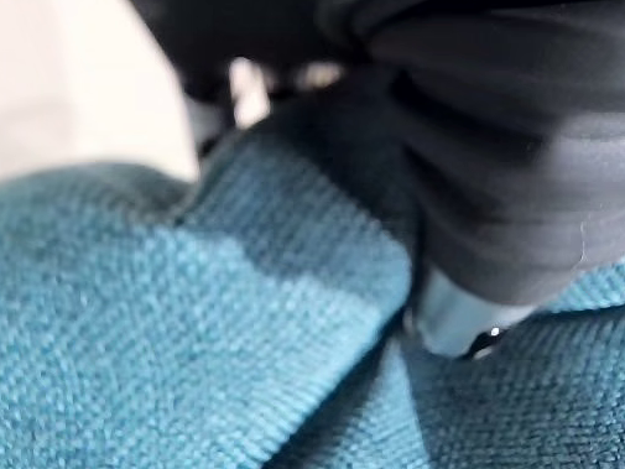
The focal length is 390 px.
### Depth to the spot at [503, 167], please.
56 mm from the camera.

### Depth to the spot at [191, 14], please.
88 mm from the camera.

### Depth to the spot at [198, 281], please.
67 mm from the camera.

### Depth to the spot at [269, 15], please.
85 mm from the camera.

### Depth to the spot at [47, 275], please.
69 mm from the camera.

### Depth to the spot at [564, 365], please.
76 mm from the camera.

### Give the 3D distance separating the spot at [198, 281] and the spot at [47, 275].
Straight line: 26 mm.

